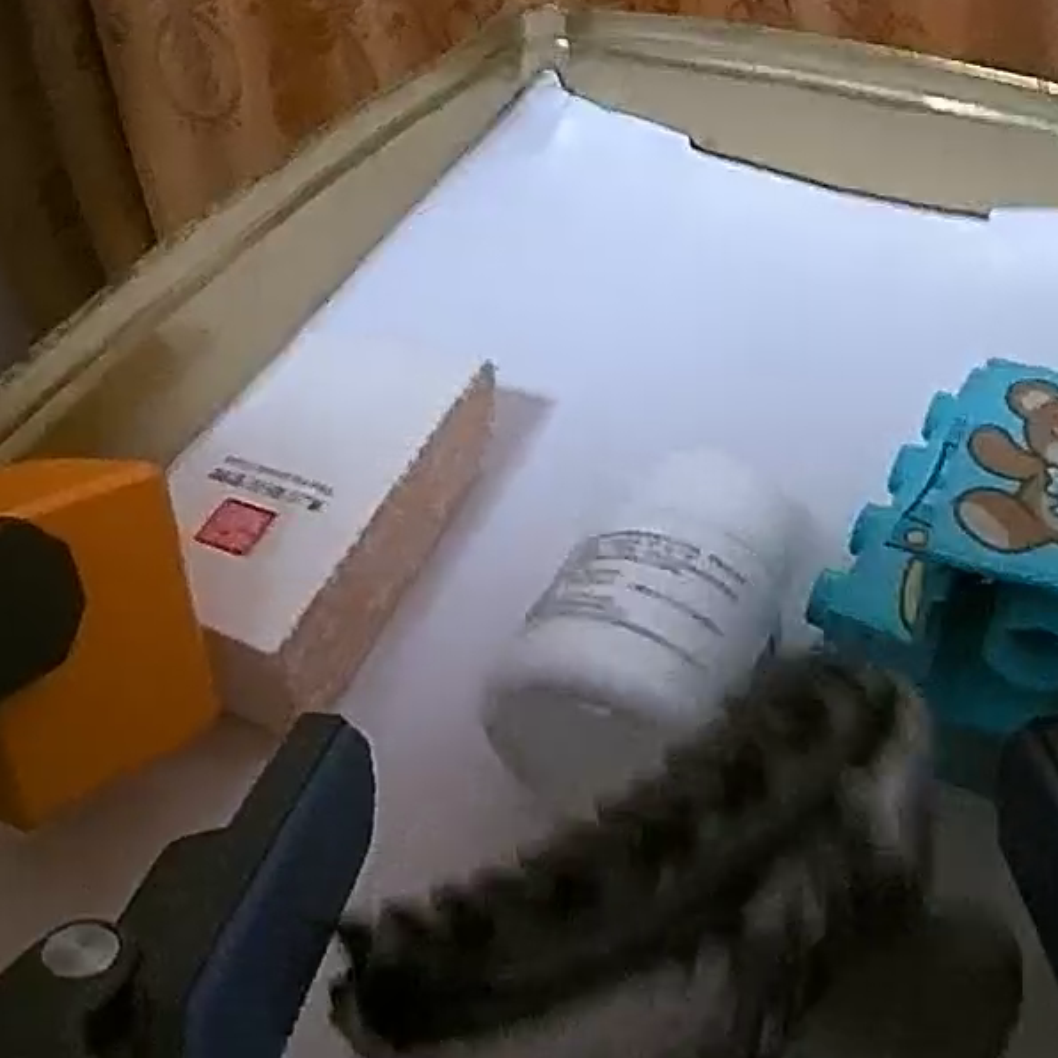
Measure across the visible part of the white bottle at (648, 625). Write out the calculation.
Physical size ≈ 5.8 cm
Endpoints: (515, 773), (773, 487)
Apparent size = √((773 − 515)² + (773 − 487)²) = 385 px
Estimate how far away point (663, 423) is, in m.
0.229
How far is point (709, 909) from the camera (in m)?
0.091
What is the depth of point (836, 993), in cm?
10.5
